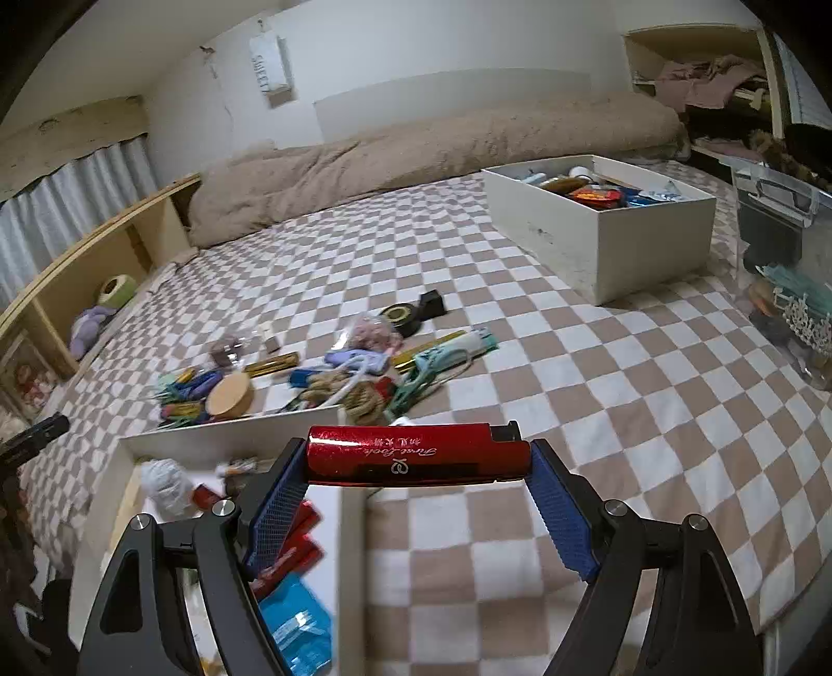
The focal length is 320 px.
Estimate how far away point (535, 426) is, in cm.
23.1
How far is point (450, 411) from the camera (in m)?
0.264
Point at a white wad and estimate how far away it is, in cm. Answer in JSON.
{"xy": [164, 481], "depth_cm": 19.9}
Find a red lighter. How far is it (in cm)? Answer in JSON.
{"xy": [416, 455], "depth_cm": 10.2}
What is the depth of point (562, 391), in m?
0.250
